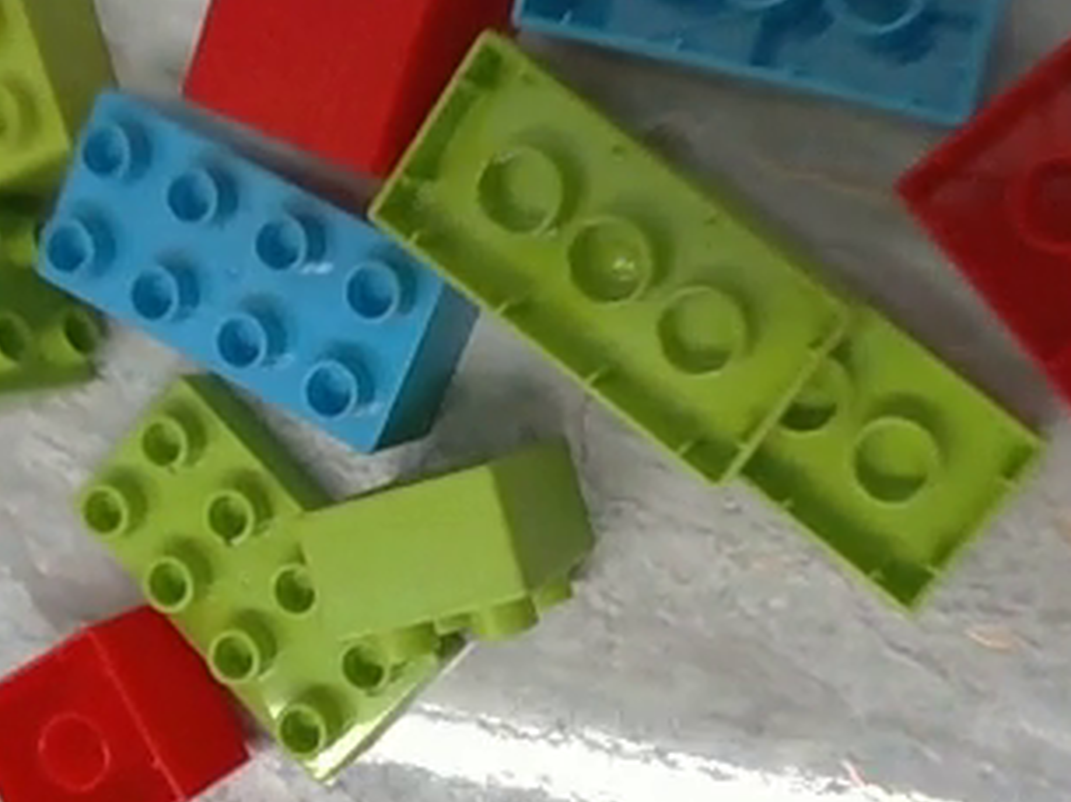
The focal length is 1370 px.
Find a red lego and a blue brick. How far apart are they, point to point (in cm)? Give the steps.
Red lego: at (1065, 201), depth ≈ 17.8 cm
Blue brick: at (176, 236), depth ≈ 20.7 cm
Gap in the image plane ≈ 12.7 cm
Depth gap = 20.7 − 17.8 = 2.9 cm
Distance = √(gap in the image plane² + depth gap²) = √(12.7² + 2.9²) = 13.0 cm
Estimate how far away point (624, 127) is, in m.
0.189
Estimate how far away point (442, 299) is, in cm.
20.0
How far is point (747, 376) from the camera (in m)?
0.190
